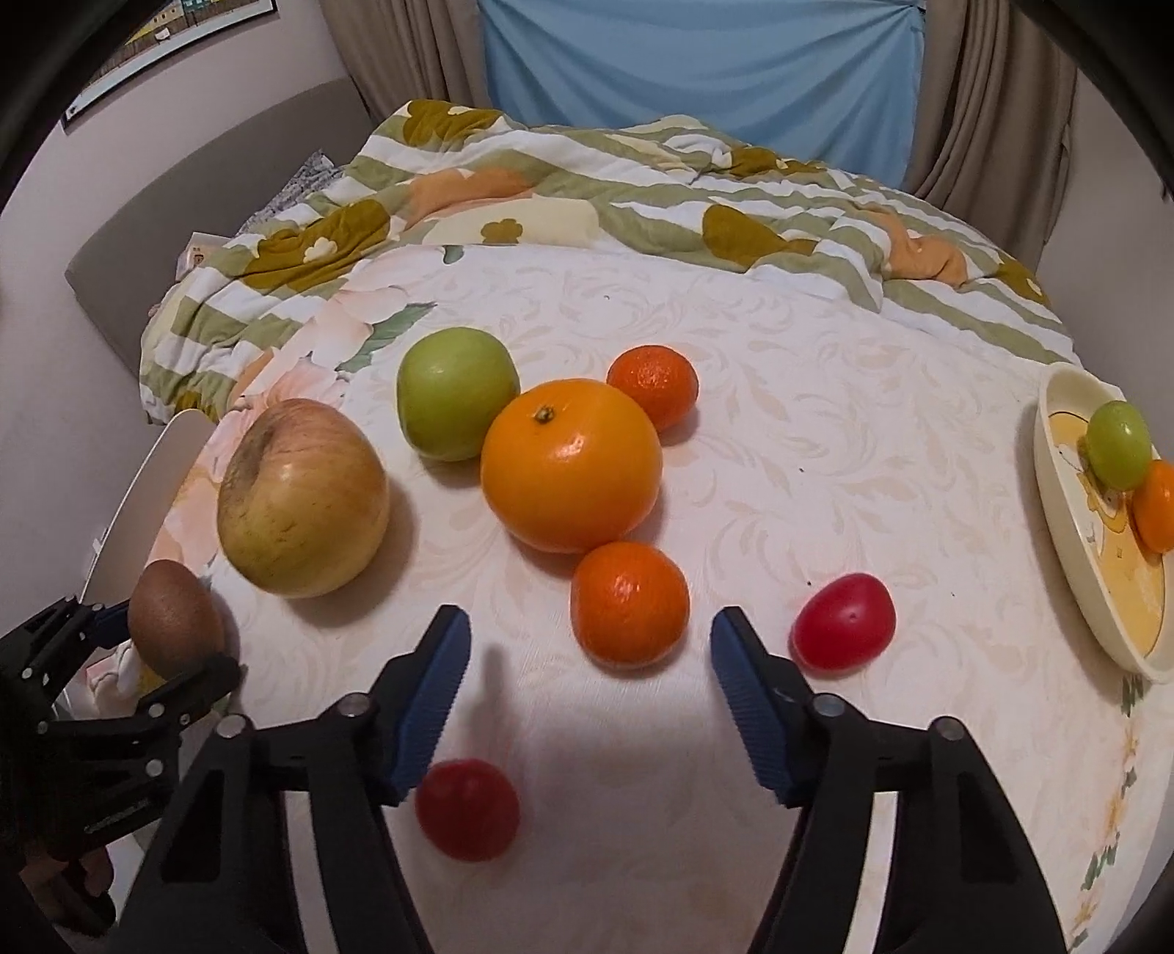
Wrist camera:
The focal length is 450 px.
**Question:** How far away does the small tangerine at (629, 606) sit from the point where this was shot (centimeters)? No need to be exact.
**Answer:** 12 cm, roughly.

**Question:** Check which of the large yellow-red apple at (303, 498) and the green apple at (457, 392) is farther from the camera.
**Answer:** The more distant is the green apple.

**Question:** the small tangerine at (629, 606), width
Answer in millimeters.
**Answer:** Around 34 mm, I'd say.

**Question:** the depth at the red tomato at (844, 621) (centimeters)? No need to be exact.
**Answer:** About 11 cm from the camera.

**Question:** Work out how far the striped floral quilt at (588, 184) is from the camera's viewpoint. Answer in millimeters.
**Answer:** Estimated at 669 mm.

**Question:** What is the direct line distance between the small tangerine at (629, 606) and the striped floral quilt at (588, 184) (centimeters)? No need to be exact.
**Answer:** Around 82 cm.

